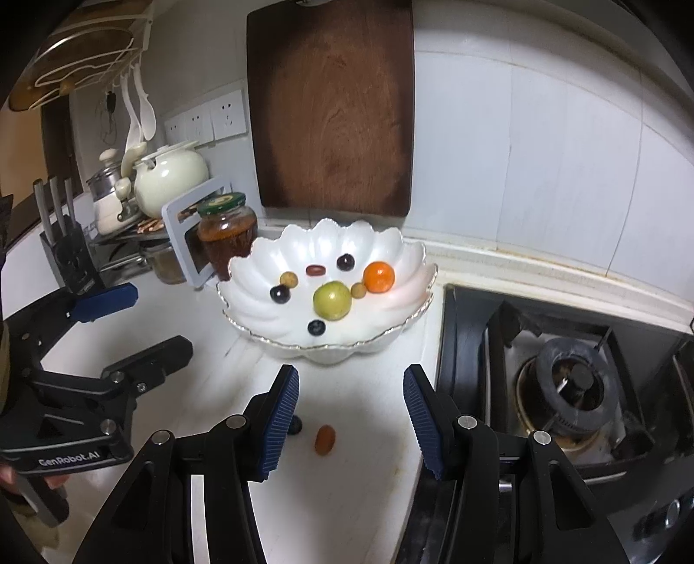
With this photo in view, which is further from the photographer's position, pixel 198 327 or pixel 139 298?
pixel 139 298

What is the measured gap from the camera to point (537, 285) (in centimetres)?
39.4

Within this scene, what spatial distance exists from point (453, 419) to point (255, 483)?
0.688 feet

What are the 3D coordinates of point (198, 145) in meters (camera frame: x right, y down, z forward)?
(-0.323, -0.324, 0.431)

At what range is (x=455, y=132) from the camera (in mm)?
312

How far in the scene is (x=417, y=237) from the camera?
1.452ft

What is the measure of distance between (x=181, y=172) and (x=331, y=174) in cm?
27.2

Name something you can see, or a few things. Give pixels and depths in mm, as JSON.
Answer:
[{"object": "jar", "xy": [226, 231], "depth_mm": 366}, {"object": "white scalloped bowl", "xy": [260, 321], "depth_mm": 339}, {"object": "stove", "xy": [572, 390], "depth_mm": 189}, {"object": "small orange-red fruit", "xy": [324, 438], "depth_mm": 220}, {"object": "cutting board", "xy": [329, 108], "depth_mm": 319}, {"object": "tabletop", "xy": [347, 498], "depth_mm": 183}]

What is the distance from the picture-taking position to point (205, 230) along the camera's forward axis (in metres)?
0.365

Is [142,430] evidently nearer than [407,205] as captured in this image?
Yes

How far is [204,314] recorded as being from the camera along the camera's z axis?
382 millimetres

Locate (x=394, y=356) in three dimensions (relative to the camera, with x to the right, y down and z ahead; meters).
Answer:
(0.051, 0.069, 0.307)

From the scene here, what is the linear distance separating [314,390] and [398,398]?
0.295 ft

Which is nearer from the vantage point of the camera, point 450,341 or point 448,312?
point 450,341

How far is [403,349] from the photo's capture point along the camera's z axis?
1.036ft

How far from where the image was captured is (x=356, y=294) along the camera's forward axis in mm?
377

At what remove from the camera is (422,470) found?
196 mm

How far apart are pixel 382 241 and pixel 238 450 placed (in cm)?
39.7
